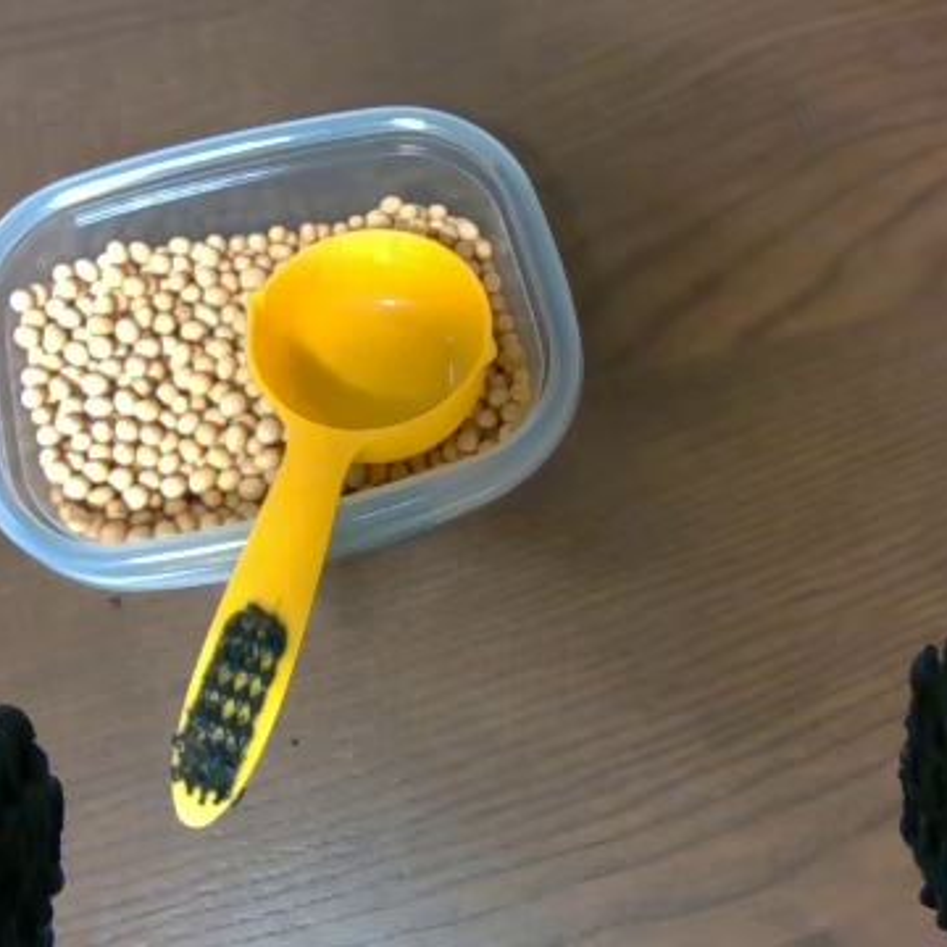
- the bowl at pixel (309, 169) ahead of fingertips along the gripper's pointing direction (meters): 0.188
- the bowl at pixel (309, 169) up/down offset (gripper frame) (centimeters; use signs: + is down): -4.8
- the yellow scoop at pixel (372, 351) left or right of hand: left
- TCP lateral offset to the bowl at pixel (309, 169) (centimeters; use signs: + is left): 4.2
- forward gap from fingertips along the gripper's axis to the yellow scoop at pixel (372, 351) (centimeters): 16.4
